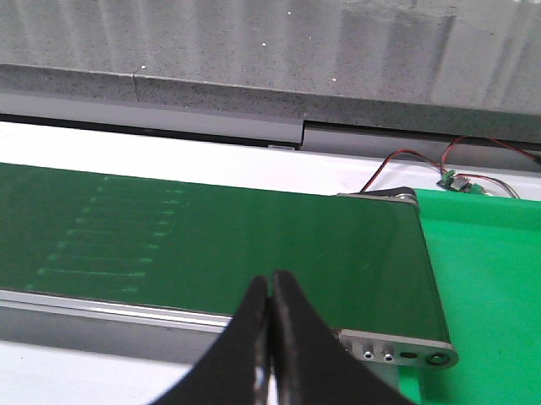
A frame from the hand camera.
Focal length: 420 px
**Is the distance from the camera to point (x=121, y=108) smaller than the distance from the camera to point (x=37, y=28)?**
yes

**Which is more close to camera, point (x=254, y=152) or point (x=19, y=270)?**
point (x=19, y=270)

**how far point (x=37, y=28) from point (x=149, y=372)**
around 60.3cm

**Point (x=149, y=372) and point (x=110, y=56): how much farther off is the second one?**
around 25.8cm

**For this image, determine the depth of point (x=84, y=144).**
around 57.7cm

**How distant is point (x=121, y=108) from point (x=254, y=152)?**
around 19.6cm

